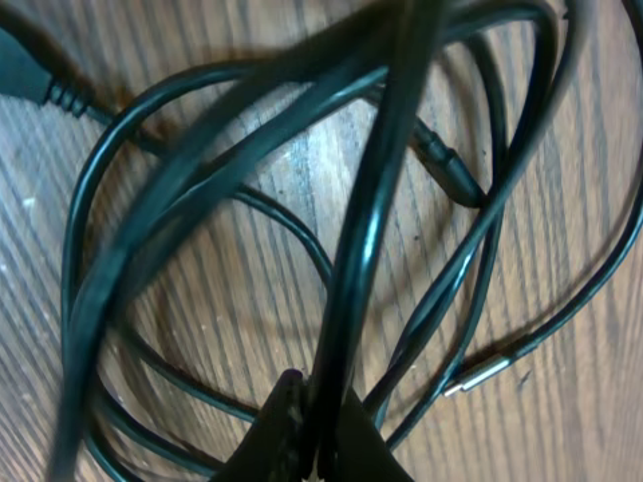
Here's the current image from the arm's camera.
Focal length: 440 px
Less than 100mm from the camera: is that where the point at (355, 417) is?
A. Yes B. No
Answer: A
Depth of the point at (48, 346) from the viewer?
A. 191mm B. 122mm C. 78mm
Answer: B
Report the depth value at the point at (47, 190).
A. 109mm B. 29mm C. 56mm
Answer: A
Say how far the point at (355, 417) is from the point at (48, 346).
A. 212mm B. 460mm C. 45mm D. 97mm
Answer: D
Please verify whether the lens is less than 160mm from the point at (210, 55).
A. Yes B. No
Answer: A
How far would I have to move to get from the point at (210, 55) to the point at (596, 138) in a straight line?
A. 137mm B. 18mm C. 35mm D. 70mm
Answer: A
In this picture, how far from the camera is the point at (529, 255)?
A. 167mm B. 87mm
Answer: A
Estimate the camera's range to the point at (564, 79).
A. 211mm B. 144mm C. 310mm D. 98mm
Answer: B
